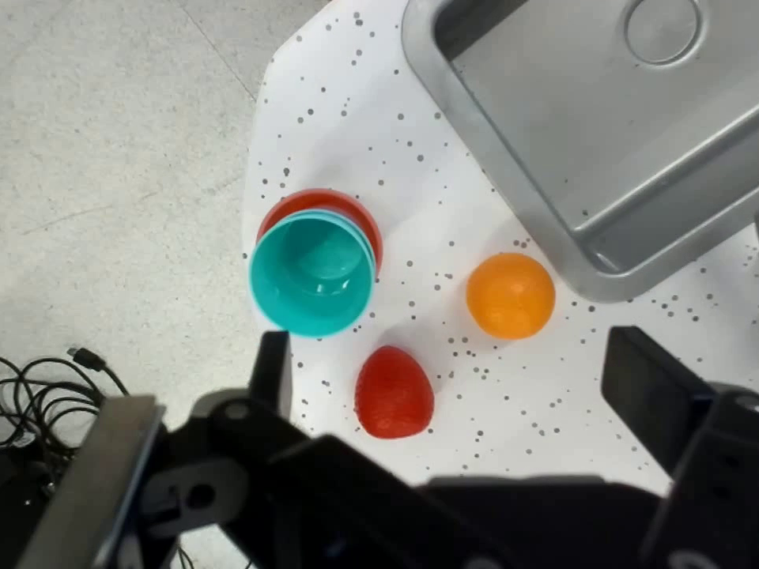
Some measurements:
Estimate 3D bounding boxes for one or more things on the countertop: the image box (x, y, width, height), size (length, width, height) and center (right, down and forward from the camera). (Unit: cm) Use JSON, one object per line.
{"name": "orange fruit", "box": [466, 253, 89, 87], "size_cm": [3.7, 3.7, 3.7], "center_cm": [6.2, 0.3, 28.6]}
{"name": "red plastic strawberry", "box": [355, 345, 79, 94], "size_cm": [3.8, 3.7, 3.7], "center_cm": [0.9, 5.3, 30.5]}

